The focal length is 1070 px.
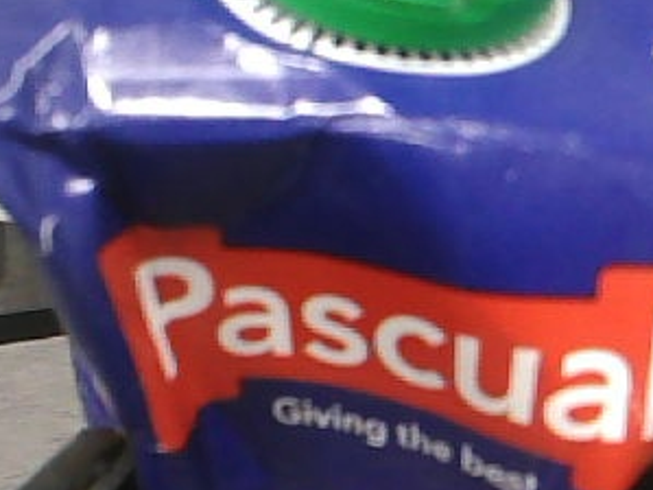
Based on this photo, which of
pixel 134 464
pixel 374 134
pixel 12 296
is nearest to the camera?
pixel 374 134

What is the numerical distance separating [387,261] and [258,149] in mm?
13

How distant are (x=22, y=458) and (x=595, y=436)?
313 mm

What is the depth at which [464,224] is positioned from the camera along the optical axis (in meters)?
0.073

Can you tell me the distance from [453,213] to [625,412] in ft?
0.072

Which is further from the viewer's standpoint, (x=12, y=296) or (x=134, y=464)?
(x=12, y=296)

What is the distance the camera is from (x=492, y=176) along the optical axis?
0.232ft

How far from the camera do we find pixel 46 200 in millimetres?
75

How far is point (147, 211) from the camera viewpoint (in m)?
0.076

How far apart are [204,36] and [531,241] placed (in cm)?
2.7

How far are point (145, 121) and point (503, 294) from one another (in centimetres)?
2.7

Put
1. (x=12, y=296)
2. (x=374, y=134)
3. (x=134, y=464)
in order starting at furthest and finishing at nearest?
(x=12, y=296) > (x=134, y=464) > (x=374, y=134)

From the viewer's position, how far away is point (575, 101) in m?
0.073

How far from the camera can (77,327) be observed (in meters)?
0.084

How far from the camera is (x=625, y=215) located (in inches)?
2.80

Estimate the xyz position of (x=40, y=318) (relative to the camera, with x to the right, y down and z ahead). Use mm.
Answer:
(-112, 29, 424)

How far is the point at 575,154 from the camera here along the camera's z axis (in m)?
0.070

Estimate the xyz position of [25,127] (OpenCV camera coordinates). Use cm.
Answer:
(-2.0, -0.8, 7.3)

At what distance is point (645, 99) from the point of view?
0.240 feet

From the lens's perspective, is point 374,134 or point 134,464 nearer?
point 374,134

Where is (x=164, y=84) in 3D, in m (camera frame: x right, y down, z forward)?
(-0.011, -0.011, 0.073)

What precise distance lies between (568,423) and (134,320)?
0.034 m
